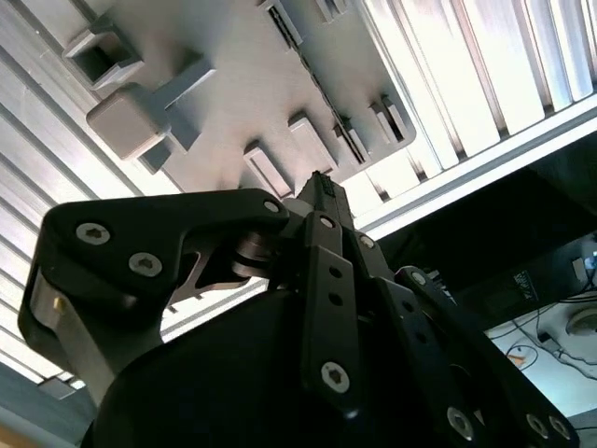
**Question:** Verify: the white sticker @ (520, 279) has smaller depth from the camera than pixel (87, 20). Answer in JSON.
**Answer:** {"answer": false}

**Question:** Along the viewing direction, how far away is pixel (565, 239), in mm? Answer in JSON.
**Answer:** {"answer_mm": 931}

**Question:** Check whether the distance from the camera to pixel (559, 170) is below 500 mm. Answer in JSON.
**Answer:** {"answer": false}

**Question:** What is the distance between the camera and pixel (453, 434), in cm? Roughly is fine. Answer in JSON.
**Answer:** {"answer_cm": 6}

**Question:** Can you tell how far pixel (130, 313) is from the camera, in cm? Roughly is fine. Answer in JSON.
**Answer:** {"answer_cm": 7}

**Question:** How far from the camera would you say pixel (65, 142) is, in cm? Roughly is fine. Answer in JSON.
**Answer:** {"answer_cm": 33}

